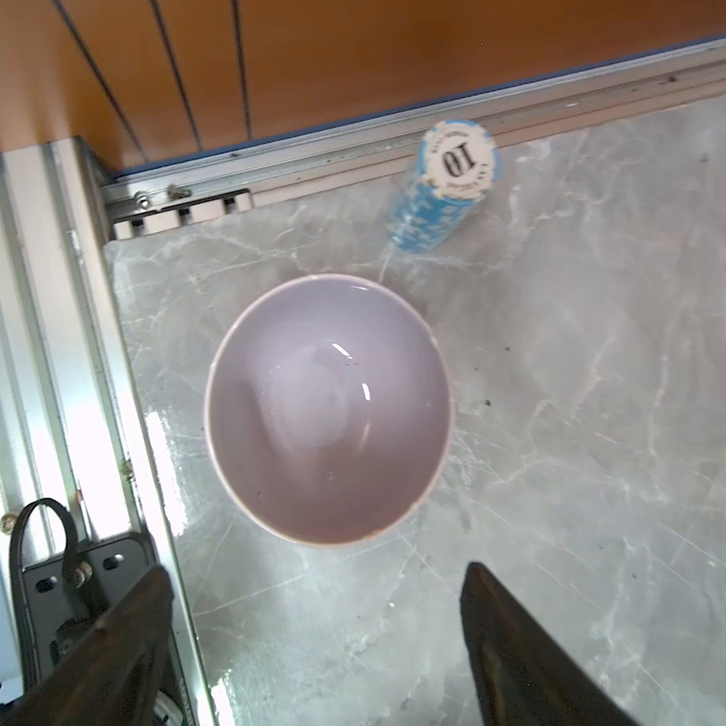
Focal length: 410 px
[request] If the end effector travels 3in straight along where it's pointed, does it stop short of the lilac bowl at (327, 409)? (Y/N)
[reply] Y.
